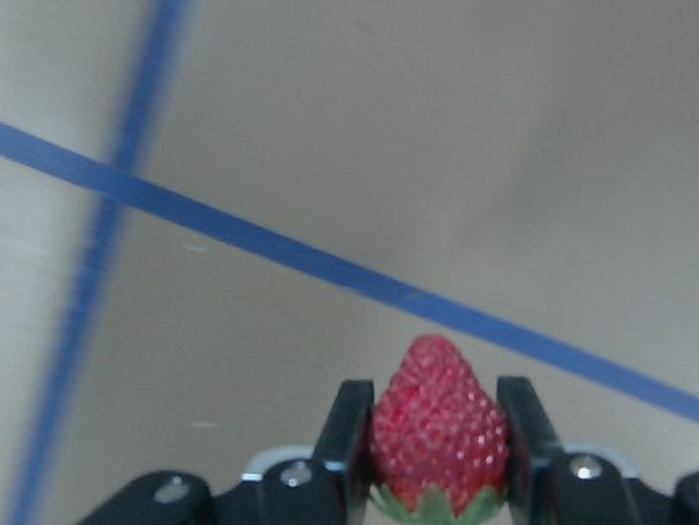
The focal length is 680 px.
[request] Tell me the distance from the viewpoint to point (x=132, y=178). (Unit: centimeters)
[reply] 21.5cm
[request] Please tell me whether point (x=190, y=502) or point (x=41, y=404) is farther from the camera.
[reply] point (x=41, y=404)
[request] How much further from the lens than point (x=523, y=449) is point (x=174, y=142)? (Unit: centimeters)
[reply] 8.6cm
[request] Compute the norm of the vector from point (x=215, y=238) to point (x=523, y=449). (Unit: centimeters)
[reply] 13.0cm
